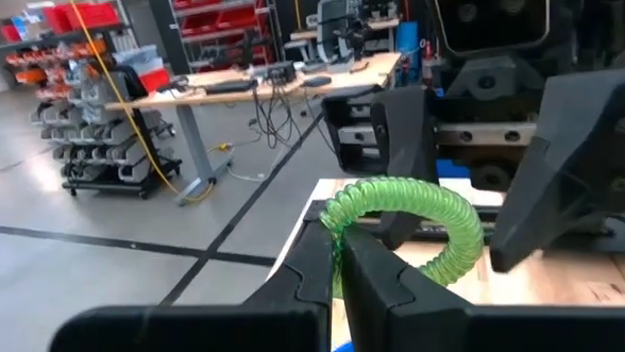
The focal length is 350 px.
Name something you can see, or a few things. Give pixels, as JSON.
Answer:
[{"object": "green coiled band", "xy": [416, 196]}]

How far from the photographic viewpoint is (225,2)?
4.223m

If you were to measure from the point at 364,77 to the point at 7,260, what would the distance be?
2566mm

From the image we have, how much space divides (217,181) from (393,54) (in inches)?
63.55

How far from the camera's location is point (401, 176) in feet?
0.465

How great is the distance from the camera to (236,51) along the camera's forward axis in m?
2.620

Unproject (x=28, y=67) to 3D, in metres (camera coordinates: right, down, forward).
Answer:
(-2.077, -0.791, 2.448)

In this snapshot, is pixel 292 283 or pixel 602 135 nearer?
pixel 292 283

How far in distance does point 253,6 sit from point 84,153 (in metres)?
2.658

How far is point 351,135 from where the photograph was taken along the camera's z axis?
209mm

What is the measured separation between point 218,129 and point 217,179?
1280 mm

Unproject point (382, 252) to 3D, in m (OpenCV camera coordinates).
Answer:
(0.016, 0.018, 0.082)

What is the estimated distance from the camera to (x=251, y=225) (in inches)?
83.24

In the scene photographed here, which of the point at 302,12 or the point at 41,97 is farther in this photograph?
the point at 302,12

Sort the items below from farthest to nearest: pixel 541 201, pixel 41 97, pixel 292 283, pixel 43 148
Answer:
pixel 43 148 → pixel 41 97 → pixel 541 201 → pixel 292 283

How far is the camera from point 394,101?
0.169m

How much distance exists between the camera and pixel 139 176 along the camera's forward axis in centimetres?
256.9

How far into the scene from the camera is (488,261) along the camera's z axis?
449 millimetres
